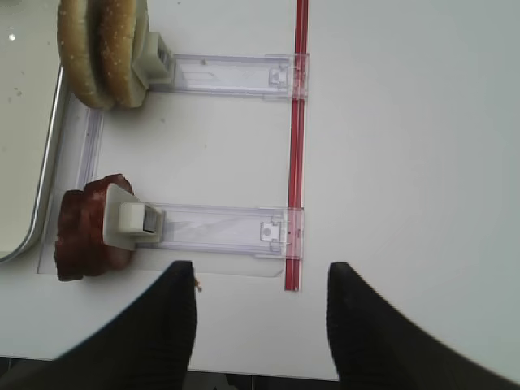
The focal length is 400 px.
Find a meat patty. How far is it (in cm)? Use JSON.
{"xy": [82, 255], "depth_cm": 24.7}
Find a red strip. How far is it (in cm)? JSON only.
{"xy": [295, 166], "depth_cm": 31.1}
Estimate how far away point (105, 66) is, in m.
0.26
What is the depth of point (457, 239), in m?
0.30
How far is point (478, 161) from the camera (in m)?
0.31
